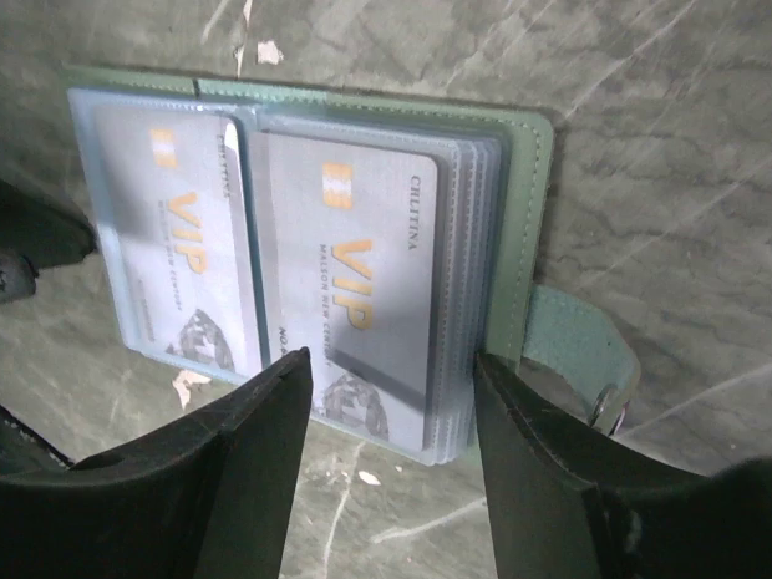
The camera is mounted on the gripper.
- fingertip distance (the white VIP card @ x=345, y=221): 1.6 in
